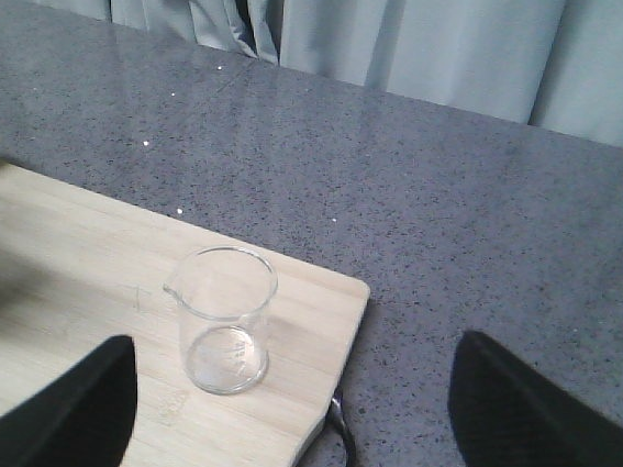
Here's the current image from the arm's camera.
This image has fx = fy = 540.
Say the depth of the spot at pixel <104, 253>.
The camera is 13.4 inches from the spot at pixel <104, 253>.
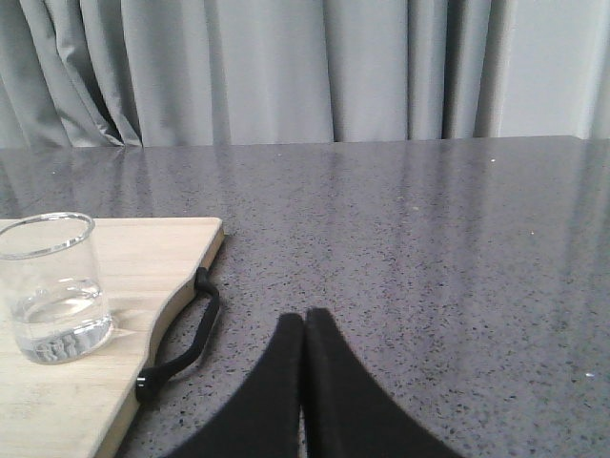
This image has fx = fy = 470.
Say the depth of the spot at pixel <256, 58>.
The camera is 26.6 inches from the spot at pixel <256, 58>.
